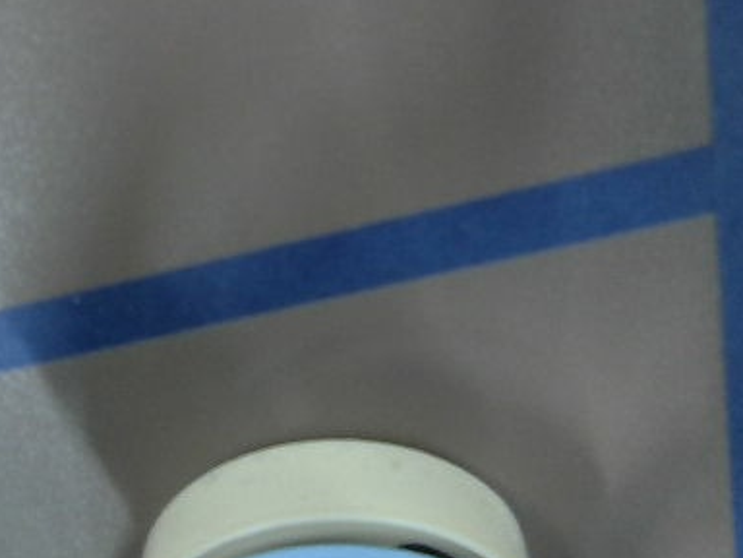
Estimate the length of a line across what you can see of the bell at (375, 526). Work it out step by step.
Real span ≈ 5.4 cm
Endpoints: (153, 526), (519, 526)
Span in the image = 519 - 153 = 366 px
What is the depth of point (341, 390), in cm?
13.3
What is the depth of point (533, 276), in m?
0.12
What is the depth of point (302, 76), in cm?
10.9
